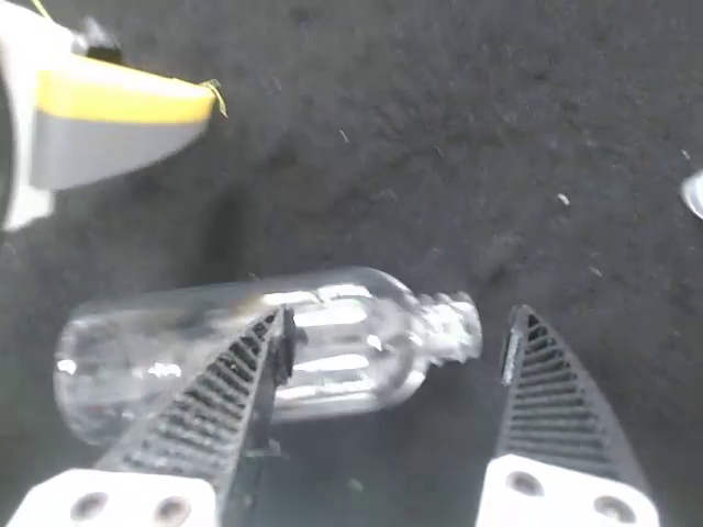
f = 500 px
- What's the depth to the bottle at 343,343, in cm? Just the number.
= 16
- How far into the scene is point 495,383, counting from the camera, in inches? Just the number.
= 6
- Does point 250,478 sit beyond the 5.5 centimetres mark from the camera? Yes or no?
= Yes
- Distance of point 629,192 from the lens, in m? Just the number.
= 0.17
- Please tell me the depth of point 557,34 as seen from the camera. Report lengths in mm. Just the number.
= 185
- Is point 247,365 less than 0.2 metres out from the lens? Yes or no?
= Yes
